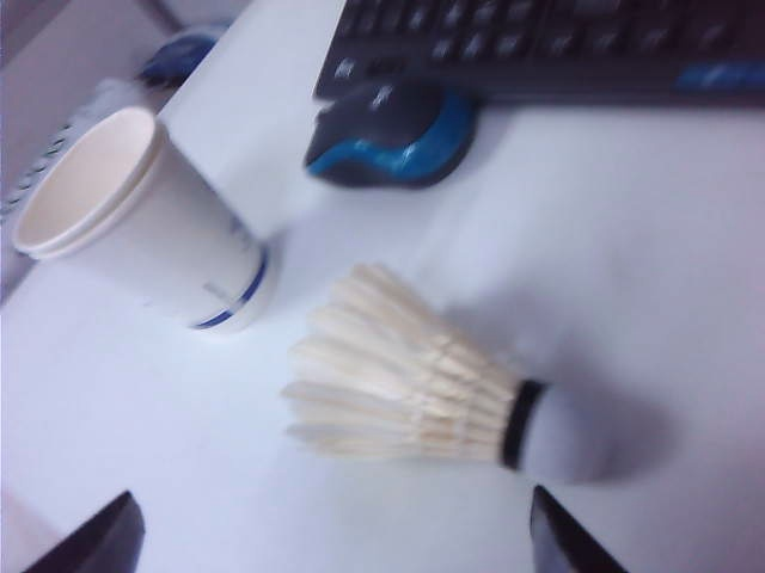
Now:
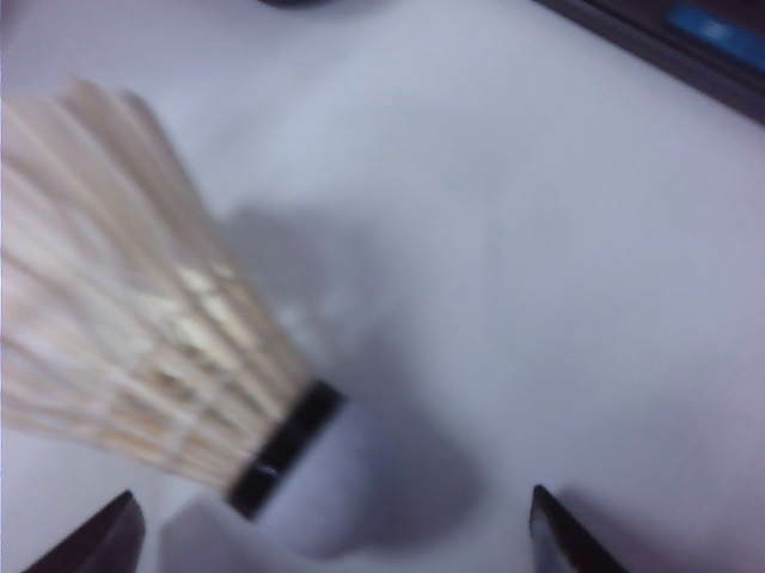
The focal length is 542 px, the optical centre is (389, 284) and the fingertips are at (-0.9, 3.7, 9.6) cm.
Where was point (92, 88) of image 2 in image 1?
[363, 267]
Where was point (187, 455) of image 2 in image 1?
[470, 434]
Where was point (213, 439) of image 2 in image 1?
[481, 421]
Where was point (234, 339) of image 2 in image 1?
[472, 364]
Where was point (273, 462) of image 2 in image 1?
[517, 426]
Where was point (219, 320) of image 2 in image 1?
[461, 355]
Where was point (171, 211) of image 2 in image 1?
[419, 310]
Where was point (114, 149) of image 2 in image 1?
[384, 291]
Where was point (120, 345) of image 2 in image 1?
[415, 381]
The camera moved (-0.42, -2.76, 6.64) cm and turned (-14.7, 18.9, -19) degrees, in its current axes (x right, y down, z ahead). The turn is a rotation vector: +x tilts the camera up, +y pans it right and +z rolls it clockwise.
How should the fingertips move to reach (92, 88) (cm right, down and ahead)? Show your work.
Match in image 1: (363, 267)
Lens distortion: small
Corrected for the turn = (363, 267) rotated by (14.7, -18.9, 19) degrees = (204, 77)
Shift in x = 204 - 92 = 112 px
Pixels from centre = 204 - 389 = -185 px
Depth = (focal length * move right - pixels from centre * move ahead) / shift = (542 * (-0.42) - (-185) * 6.64) / 112 = (-227.64 - (-1228.4)) / 112 = 1000.76 / 112 = 8.9 cm
Right of the camera = (x - centre x) * depth / focal length = (92 - 389) * 8.9 / 542 = -4.9 cm
Down from the camera = (y - centre y) * depth / focal length = (88 - 284) * 8.9 / 542 = -3.2 cm
From the fingertips = (right, down, depth) - fingertips = (-4.9, -3.2, 8.9) - (-0.9, 3.7, 9.6) = (-4.0, -6.9, -0.7) cm
Is that point where the fingertips would close? no
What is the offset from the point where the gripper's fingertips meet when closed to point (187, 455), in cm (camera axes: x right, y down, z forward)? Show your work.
Match in image 1: (470, 434)
Lens distortion: small
Corrected for the turn = (470, 434) rotated by (14.7, -18.9, 19) degrees = (262, 282)
Shift in y = 282 - 455 = -173 px
Pixels from centre = 282 - 284 = -2 px
Depth = (focal length * move down - pixels from centre * move ahead) / shift = (542 * (-2.76) - (-2) * 6.64) / (-173) = (-1495.92 - (-13.28)) / (-173) = -1482.64 / (-173) = 8.6 cm
Right of the camera = (x - centre x) * depth / focal length = (187 - 389) * 8.6 / 542 = -3.2 cm
Down from the camera = (y - centre y) * depth / focal length = (455 - 284) * 8.6 / 542 = 2.7 cm
From the fingertips = (right, down, depth) - fingertips = (-3.2, 2.7, 8.6) - (-0.9, 3.7, 9.6) = (-2.3, -1.0, -1.0) cm
Is that point where the fingertips would close? maybe
